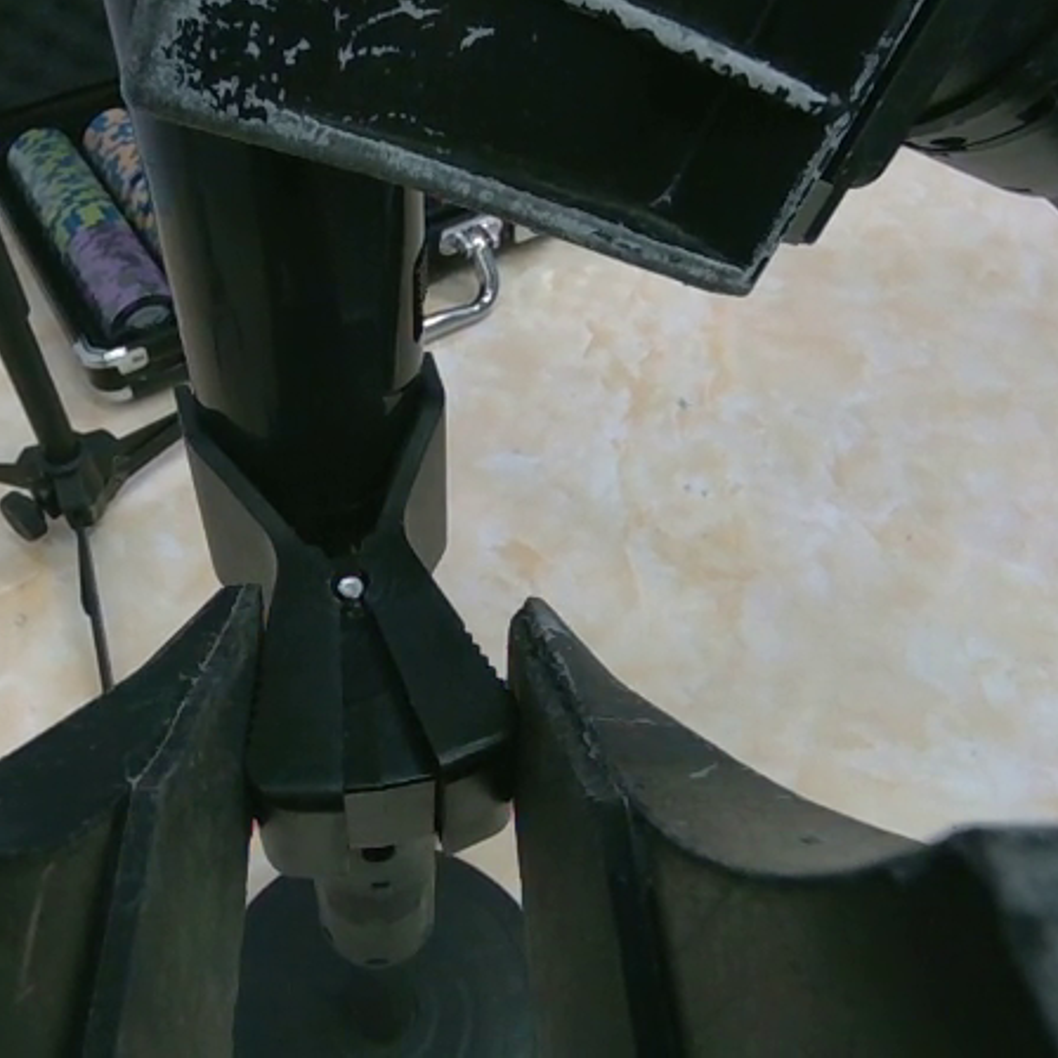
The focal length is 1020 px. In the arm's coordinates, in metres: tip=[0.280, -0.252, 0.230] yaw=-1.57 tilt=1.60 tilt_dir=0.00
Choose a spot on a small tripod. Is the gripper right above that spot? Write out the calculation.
Small tripod: pixel (67, 473)
Spot straight below the gripper: (380, 623)
Offset right in the picture: about -0.137 m
Offset up in the picture: about 0.188 m
Picture right, in the arm's axes = (cos(yaw), sin(yaw)) = (cos(-1.57), sin(-1.57)) = (0.001, -1.000)
Picture up, in the arm's axes = (-sin(yaw), cos(yaw)) = (1.000, 0.001)
Move = offset right * picture right + offset up * picture up = -0.137 * (0.001, -1.000) + 0.188 * (1.000, 0.001) = (0.188, 0.137) m
Goal = tip + move = (0.280, -0.252) + (0.188, 0.137) = (0.468, -0.115) m
Length of the move = sqrt(0.188^2 + 0.137^2) = 0.233 m
Lined up (within 0.02 m)? 0.233 >= 0.02, so no
